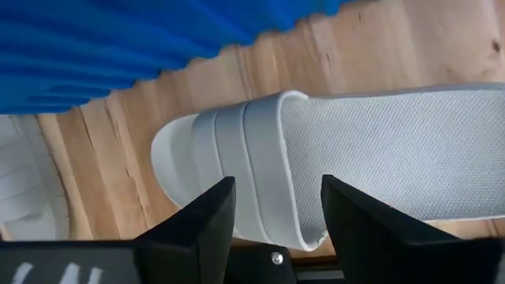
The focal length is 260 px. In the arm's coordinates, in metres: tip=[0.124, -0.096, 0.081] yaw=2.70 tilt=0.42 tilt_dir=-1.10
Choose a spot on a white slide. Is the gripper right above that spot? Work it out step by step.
White slide: at (409, 143)
Spot straight below the gripper: (310, 155)
Offset right in the image ≈ 0.064 m
Offset up in the image ≈ 0.012 m
Image right, in the arm's axes = (cos(yaw), sin(yaw)) = (cos(2.70), sin(2.70)) = (-0.904, 0.427)
Image up, in the arm's axes = (-sin(yaw), cos(yaw)) = (-0.427, -0.904)
Move = offset right * image right + offset up * image up = 0.064 * (-0.904, 0.427) + 0.012 * (-0.427, -0.904) = (-0.063, 0.016) m
Goal = tip + move = (0.124, -0.096) + (-0.063, 0.016) = (0.061, -0.080) m
Distance to move = sqrt((-0.063)^2 + 0.016^2) = 0.065 m
Lined up (within 0.02 m)? 0.065 >= 0.02, so no
